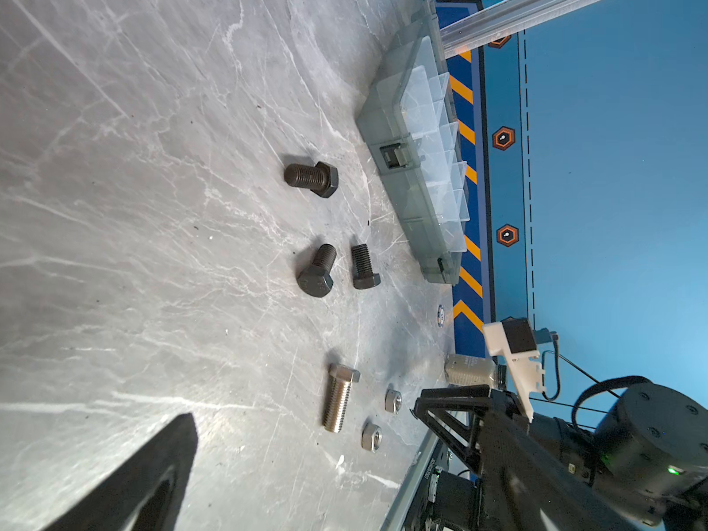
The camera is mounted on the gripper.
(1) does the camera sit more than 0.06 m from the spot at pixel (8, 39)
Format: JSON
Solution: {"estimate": true}
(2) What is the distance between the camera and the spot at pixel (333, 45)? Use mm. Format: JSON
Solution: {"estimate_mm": 275}
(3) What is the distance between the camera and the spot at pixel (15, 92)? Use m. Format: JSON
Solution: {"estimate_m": 0.099}
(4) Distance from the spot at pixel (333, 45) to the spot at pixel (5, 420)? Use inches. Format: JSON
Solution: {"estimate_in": 12.5}
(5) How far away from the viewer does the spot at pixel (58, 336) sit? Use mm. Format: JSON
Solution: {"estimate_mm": 110}
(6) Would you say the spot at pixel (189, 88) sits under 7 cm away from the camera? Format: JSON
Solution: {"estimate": false}
